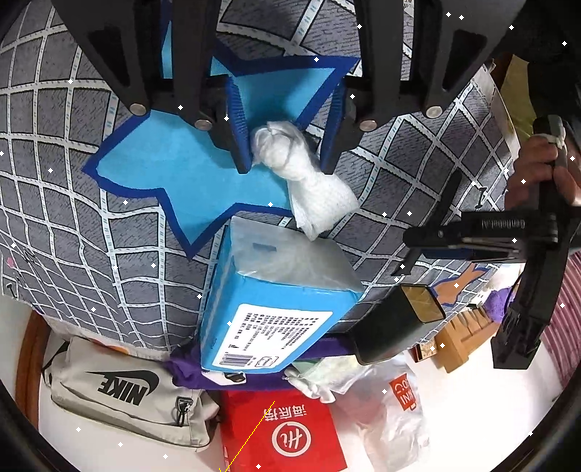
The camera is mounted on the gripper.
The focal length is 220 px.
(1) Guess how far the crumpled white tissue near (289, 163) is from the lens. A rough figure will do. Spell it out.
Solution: Eleven centimetres.
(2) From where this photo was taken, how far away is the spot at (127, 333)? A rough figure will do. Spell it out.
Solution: Twenty-two centimetres.
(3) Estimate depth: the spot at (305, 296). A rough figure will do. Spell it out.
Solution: Twelve centimetres.
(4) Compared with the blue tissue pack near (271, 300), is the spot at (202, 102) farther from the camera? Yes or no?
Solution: No.
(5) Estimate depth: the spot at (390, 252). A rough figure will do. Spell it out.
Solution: Twenty centimetres.
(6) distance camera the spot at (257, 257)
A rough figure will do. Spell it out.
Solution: Twelve centimetres.
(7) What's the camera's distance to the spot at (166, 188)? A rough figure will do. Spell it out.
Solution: Twelve centimetres.
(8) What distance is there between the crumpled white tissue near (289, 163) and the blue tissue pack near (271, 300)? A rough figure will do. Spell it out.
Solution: Eight centimetres.
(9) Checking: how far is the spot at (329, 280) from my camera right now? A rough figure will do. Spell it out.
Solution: Thirteen centimetres.
